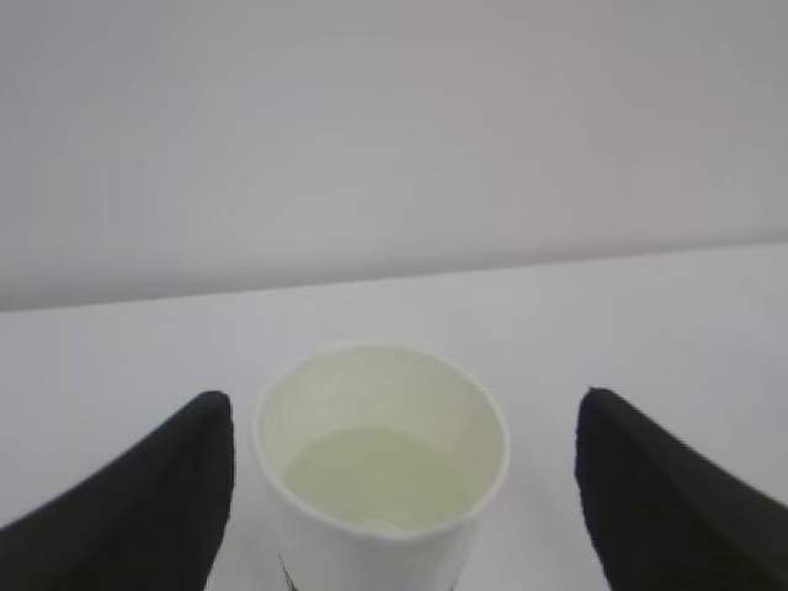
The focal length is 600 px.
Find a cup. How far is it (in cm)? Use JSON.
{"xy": [382, 443], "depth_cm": 24.8}
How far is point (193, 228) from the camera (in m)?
0.458
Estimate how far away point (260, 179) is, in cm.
45.1
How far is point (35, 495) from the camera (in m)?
0.298
